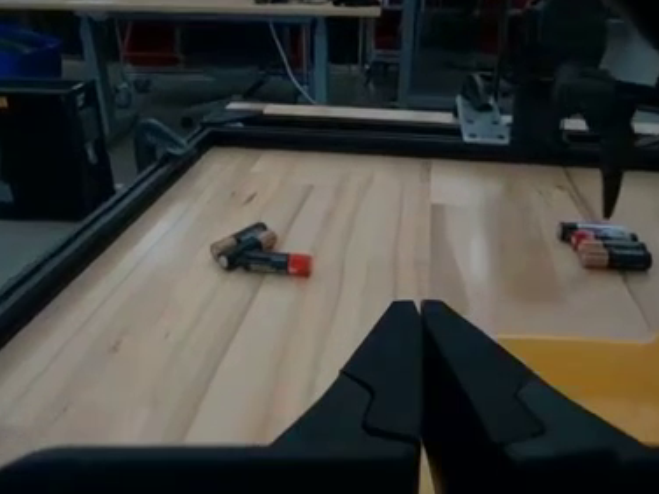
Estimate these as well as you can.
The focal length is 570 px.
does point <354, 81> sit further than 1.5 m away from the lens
yes
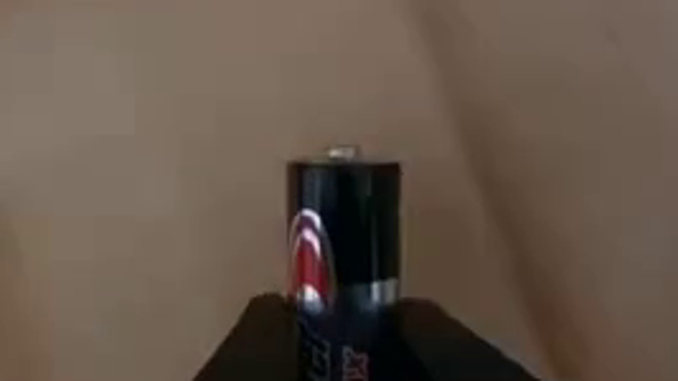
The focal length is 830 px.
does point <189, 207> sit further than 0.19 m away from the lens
no
